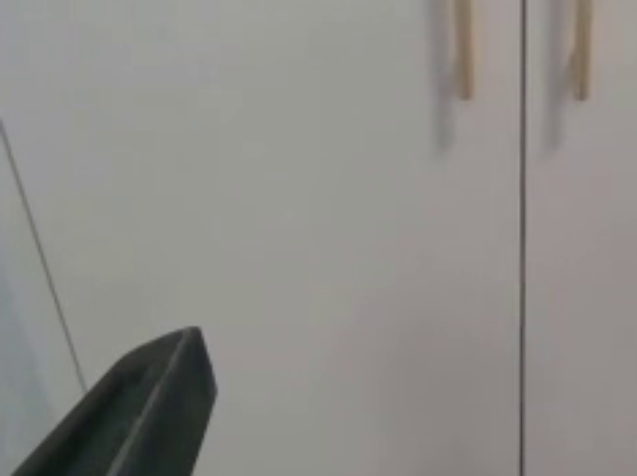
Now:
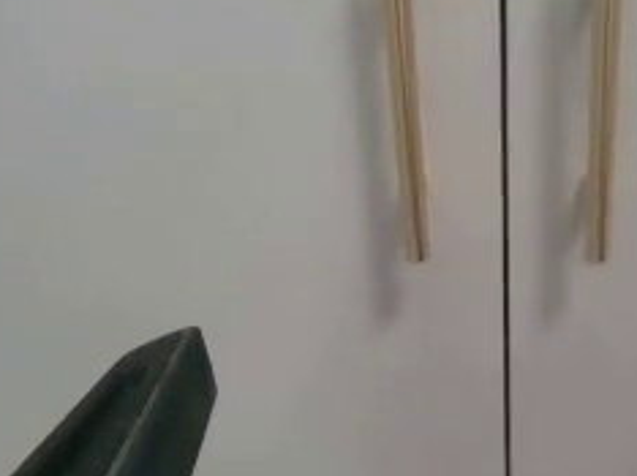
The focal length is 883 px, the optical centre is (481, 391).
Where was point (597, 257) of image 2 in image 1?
[582, 97]
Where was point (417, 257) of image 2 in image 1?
[465, 96]
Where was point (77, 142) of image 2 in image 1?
[256, 19]
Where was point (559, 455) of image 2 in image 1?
[557, 253]
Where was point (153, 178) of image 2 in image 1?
[301, 44]
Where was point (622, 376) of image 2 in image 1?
[599, 192]
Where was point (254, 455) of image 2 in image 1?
[349, 251]
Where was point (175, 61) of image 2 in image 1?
out of view
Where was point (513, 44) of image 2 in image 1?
out of view
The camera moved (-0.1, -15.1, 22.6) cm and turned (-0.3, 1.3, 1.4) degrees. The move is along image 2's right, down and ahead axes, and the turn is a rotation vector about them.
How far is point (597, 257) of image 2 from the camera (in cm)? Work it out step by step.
In image 1: (582, 97)
Lens distortion: small
Without the rotation = (582, 97) rotated by (0.3, -1.3, -1.4) degrees = (555, 90)
Parallax in y = 90 - 257 = -167 px
Pixels from centre = 90 - 391 = -301 px
Depth = (focal length × move down - pixels from centre × move ahead) / parallax = (883 × (-15.1) - (-301) × 22.6) / (-167) = (-13333.3 - (-6802.6)) / (-167) = -6530.7 / (-167) = 39.1 cm
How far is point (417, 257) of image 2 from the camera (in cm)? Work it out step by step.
In image 1: (465, 96)
Lens distortion: small
Without the rotation = (465, 96) rotated by (0.3, -1.3, -1.4) degrees = (438, 91)
Parallax in y = 91 - 257 = -166 px
Pixels from centre = 91 - 391 = -300 px
Depth = (focal length × move down - pixels from centre × move ahead) / parallax = (883 × (-15.1) - (-300) × 22.6) / (-166) = (-13333.3 - (-6780)) / (-166) = -6553.3 / (-166) = 39.5 cm
